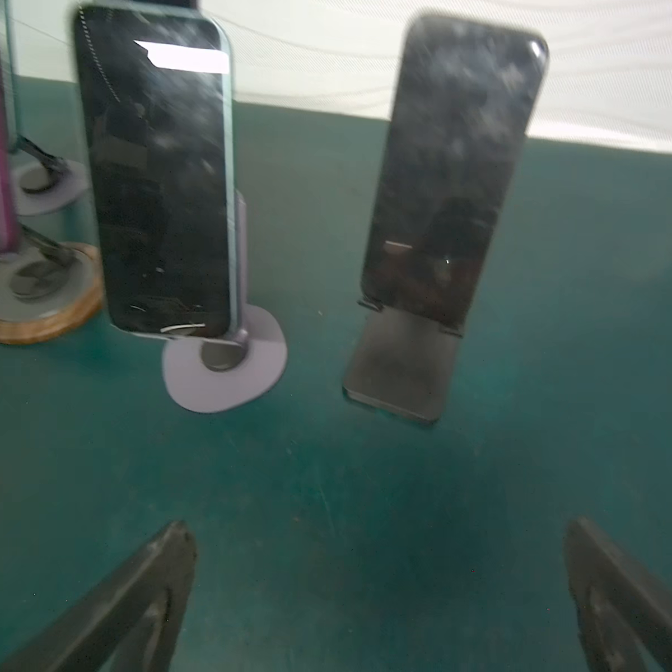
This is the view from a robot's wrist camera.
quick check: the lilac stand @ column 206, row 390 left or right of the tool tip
The lilac stand @ column 206, row 390? left.
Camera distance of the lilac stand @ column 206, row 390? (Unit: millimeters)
The camera is 254 mm from the lilac stand @ column 206, row 390.
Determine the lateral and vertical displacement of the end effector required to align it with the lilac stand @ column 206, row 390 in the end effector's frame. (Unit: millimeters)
Aligning the claw with the lilac stand @ column 206, row 390 in gripper coordinates takes 111 mm to the left and 63 mm down.
